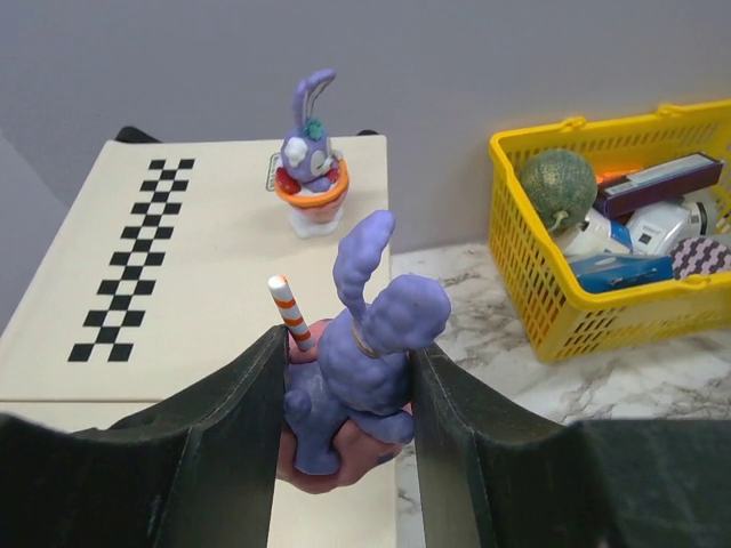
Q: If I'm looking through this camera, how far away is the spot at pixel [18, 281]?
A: roughly 51.4 cm
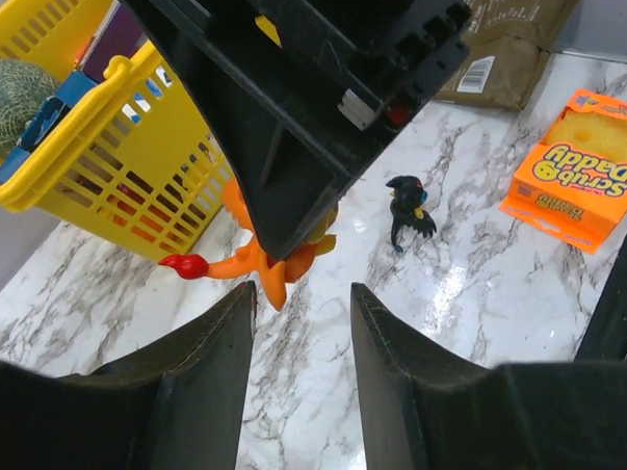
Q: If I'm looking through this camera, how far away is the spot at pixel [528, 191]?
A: roughly 41.7 cm
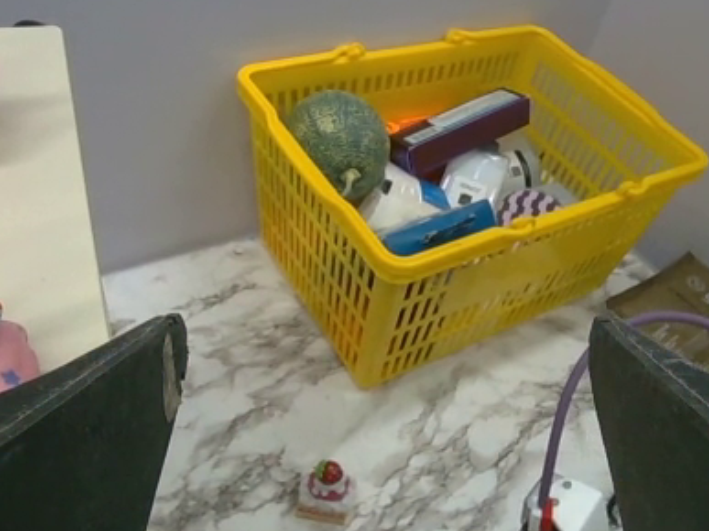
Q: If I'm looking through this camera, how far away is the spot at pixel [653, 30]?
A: roughly 95.2 cm
